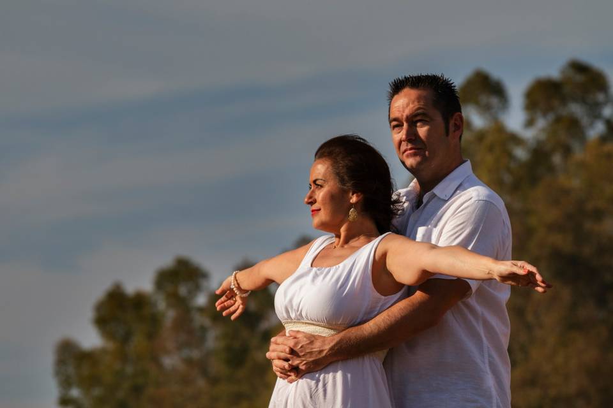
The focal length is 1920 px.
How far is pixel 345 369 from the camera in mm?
9462

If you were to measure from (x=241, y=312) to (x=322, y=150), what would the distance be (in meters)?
1.84

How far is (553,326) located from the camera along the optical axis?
208 ft

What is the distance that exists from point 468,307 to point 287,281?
0.93m

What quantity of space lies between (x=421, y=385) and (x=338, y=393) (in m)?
0.47

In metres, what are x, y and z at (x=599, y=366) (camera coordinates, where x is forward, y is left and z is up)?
(61.58, -9.42, -5.22)

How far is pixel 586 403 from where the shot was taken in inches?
2406

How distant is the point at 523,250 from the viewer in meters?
68.5

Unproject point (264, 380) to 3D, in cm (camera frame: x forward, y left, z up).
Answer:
(7775, 172, -716)

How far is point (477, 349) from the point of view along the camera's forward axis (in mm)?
9725

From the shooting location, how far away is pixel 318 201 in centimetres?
991

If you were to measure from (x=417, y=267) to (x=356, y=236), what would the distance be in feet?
3.02

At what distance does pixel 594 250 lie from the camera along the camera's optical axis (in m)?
68.7

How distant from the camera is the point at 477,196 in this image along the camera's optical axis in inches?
386

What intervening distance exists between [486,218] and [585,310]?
58.2 meters

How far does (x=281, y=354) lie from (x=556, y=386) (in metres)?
51.3

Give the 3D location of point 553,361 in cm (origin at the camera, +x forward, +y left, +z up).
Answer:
(6061, -782, -499)

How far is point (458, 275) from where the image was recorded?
340 inches
